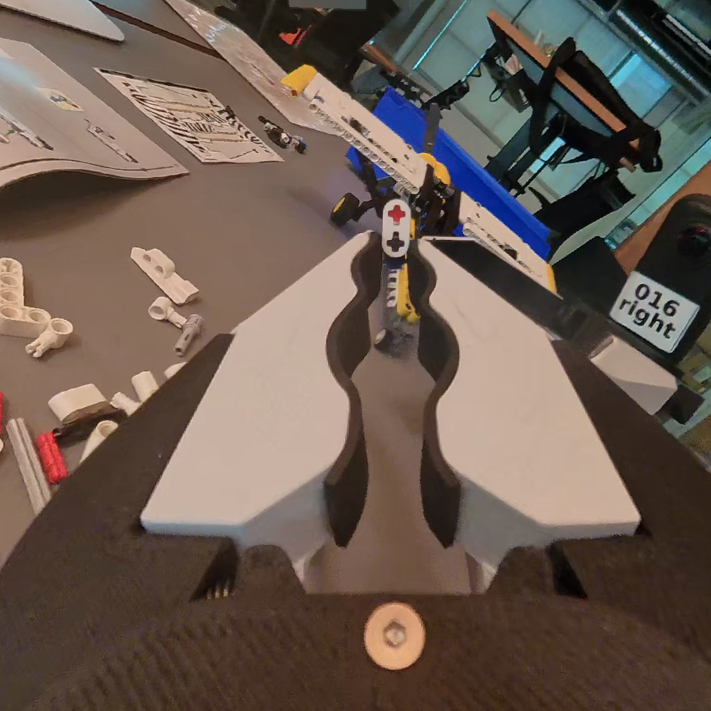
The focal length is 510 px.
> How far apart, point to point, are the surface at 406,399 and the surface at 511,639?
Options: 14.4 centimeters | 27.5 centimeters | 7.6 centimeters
27.5 centimeters
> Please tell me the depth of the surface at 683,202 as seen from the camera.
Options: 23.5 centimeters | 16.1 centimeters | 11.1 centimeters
23.5 centimeters
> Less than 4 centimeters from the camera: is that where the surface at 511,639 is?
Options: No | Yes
No
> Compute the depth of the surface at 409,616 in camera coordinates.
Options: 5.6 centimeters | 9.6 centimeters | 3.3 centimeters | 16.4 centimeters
5.6 centimeters
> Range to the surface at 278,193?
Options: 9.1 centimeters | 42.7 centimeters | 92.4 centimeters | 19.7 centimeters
42.7 centimeters
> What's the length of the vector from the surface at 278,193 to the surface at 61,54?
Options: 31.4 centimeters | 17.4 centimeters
17.4 centimeters
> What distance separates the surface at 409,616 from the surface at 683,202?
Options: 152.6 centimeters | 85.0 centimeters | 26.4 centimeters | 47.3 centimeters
26.4 centimeters
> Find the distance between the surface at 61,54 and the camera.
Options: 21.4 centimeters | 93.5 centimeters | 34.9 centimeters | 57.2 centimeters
34.9 centimeters
